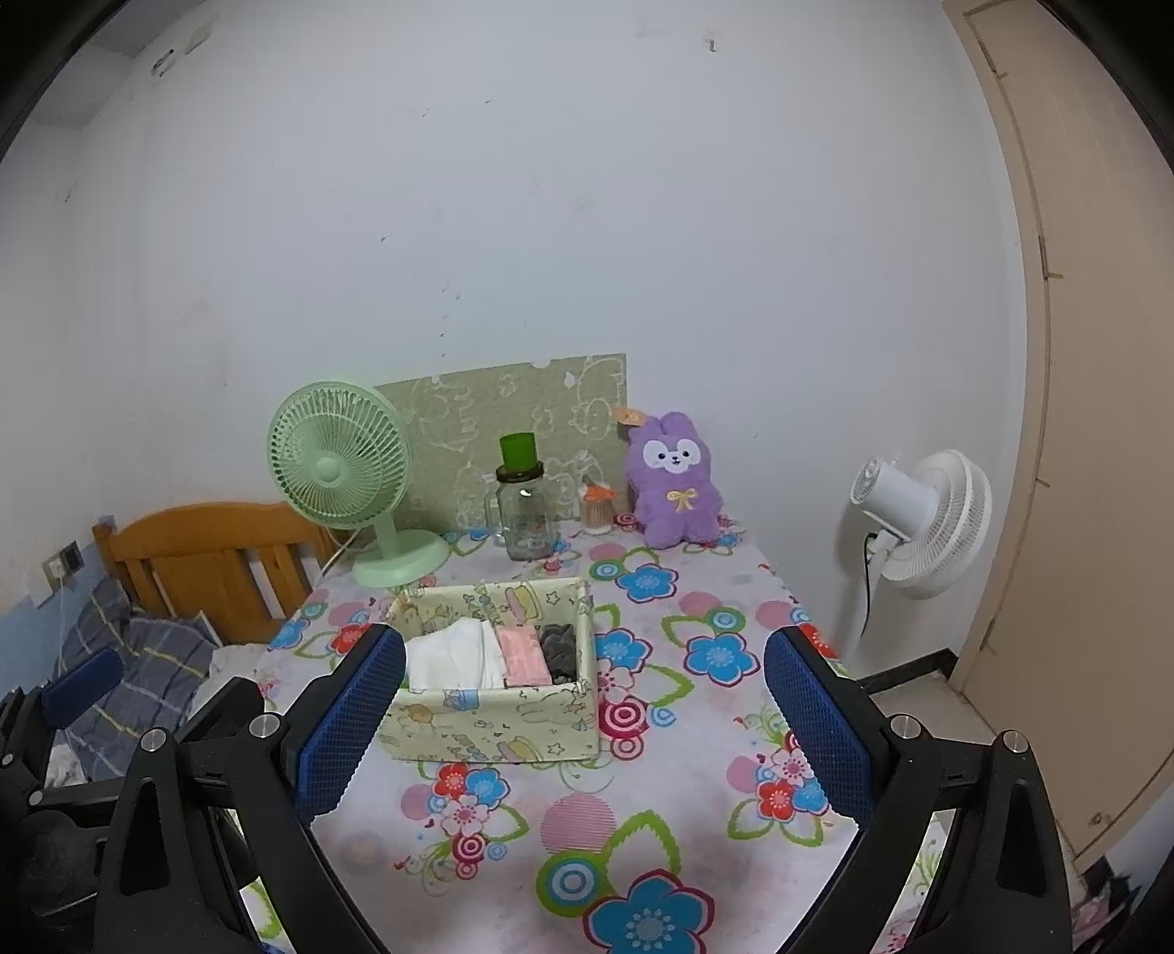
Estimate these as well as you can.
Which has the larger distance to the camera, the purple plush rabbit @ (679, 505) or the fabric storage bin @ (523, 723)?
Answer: Probably the purple plush rabbit.
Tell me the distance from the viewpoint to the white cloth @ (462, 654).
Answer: Maybe 13.9 inches.
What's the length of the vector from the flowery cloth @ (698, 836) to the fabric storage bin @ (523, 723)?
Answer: 6.3 inches
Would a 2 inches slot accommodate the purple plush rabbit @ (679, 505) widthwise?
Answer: no
